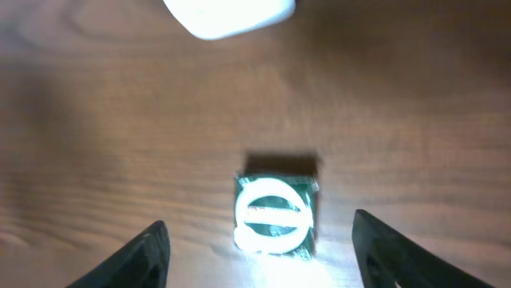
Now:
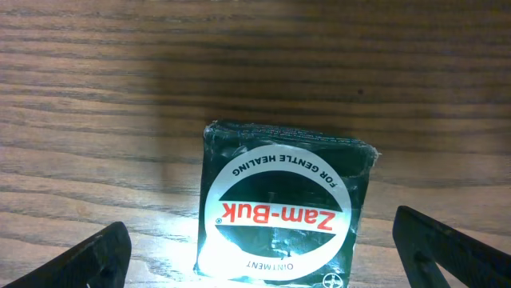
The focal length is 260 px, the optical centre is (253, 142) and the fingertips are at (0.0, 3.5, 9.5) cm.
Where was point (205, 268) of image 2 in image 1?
[239, 245]
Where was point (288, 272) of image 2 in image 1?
[280, 248]
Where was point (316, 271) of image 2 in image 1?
[294, 248]
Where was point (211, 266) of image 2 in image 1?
[242, 244]
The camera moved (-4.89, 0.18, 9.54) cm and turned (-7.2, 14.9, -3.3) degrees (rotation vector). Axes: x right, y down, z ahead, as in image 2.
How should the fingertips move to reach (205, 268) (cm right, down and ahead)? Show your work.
Same point in image 1: (239, 245)
Lens distortion: small
With the camera's turn undone = (239, 245) rotated by (7.2, -14.9, 3.3) degrees = (165, 210)
Shift in y = 210 - 268 = -58 px
Pixels from centre = 210 - 142 = 68 px
Depth = (focal length × move down - pixels from centre × move ahead) / shift = (260 × 0.18 - 68 × 9.54) / (-58) = (46.8 - 648.72) / (-58) = -601.92 / (-58) = 10.4 cm
Right of the camera = (x - centre x) × depth / focal length = (205 - 253) × 10.4 / 260 = -1.9 cm
Down from the camera = (y - centre y) × depth / focal length = (268 - 142) × 10.4 / 260 = 5.0 cm
From the fingertips = (right, down, depth) - fingertips = (-1.9, 5.0, 10.4) - (0.0, 3.5, 9.5) = (-1.9, 1.5, 0.9) cm
Between the fingers? no
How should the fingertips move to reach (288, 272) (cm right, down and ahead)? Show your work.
Same point in image 1: (280, 248)
Lens distortion: small
With the camera's turn undone = (280, 248) rotated by (7.2, -14.9, 3.3) degrees = (207, 212)
Shift in x = 207 - 288 = -81 px
Pixels from centre = 207 - 253 = -46 px
Depth = (focal length × move right - pixels from centre × move ahead) / shift = (260 × (-4.89) - (-46) × 9.54) / (-81) = (-1271.4 - (-438.84)) / (-81) = -832.56 / (-81) = 10.3 cm
Right of the camera = (x - centre x) × depth / focal length = (288 - 253) × 10.3 / 260 = 1.4 cm
Down from the camera = (y - centre y) × depth / focal length = (272 - 142) × 10.3 / 260 = 5.2 cm
From the fingertips = (right, down, depth) - fingertips = (1.4, 5.2, 10.3) - (0.0, 3.5, 9.5) = (1.4, 1.7, 0.8) cm
Between the fingers? no
